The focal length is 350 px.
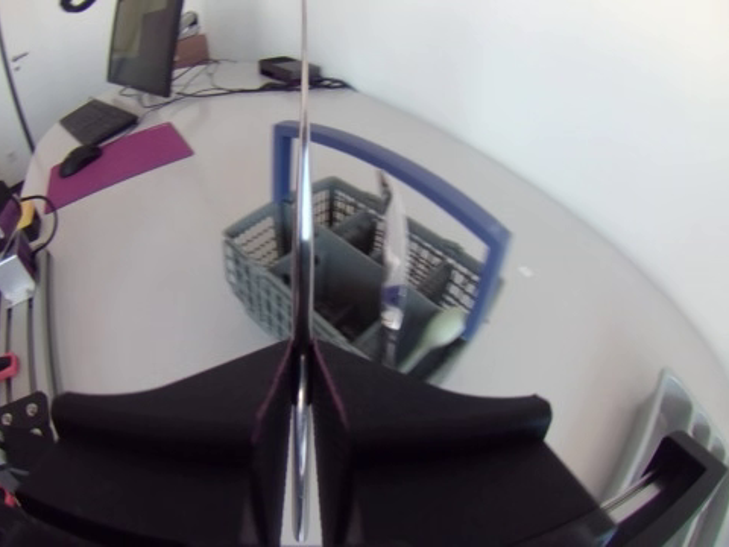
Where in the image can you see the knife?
(301, 228)

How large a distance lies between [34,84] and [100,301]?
2.514 meters

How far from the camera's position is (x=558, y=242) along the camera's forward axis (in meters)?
0.547

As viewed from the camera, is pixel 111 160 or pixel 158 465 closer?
pixel 158 465

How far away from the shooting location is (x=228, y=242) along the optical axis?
295 mm

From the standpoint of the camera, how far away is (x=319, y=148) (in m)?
0.670

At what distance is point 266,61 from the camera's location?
39.88 inches

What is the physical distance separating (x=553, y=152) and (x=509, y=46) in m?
0.238

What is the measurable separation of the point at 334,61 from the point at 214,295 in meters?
0.921

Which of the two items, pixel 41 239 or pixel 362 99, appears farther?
pixel 362 99

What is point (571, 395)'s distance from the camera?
1.141ft

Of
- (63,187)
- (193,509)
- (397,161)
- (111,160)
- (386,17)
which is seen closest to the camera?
(193,509)

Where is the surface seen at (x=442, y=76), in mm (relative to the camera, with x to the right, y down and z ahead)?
(208, -468, 728)

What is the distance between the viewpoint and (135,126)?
28.32 inches

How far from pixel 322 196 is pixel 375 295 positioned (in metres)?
0.134

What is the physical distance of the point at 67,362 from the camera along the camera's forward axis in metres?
0.285

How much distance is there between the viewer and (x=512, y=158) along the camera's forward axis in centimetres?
69.9

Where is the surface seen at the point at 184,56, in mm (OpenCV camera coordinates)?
(-1095, -1391, 1663)
